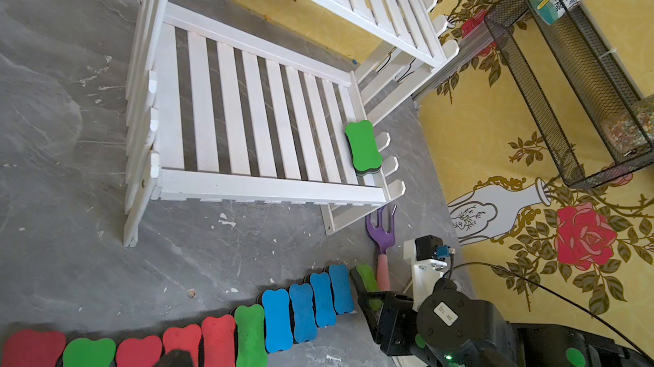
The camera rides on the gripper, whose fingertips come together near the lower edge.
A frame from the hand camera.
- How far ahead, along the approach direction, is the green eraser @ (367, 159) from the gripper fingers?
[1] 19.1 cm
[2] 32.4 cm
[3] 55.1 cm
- 2
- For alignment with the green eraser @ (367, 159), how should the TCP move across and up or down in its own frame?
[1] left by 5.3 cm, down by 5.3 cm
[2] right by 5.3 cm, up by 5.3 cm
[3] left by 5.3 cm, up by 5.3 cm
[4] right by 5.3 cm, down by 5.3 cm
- 4
